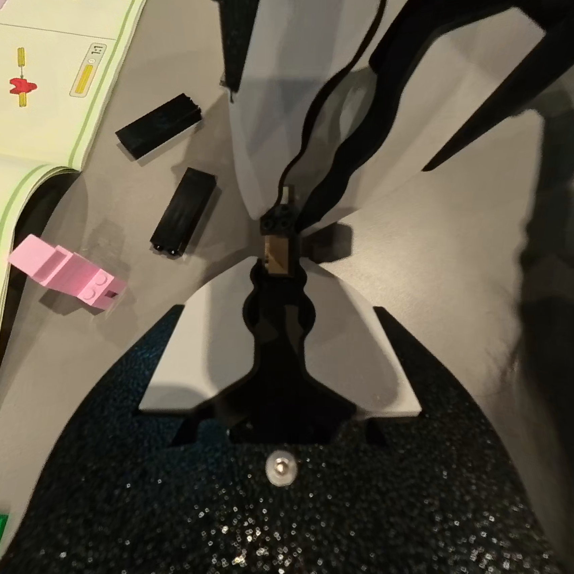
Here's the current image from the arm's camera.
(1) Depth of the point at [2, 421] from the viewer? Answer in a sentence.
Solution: Measured from the camera, the point at [2, 421] is 11.8 centimetres away.
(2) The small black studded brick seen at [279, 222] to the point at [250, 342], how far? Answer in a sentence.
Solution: distance from the small black studded brick seen at [279, 222] to the point at [250, 342] is roughly 6.6 centimetres
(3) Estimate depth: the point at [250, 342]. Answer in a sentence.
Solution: The point at [250, 342] has a depth from the camera of 8.1 centimetres.
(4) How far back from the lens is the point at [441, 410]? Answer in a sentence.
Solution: Seen from the camera, the point at [441, 410] lies at a depth of 6.5 centimetres.
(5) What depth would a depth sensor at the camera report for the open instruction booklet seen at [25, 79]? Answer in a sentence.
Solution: The estimated depth of the open instruction booklet seen at [25, 79] from the camera is 16.0 centimetres.
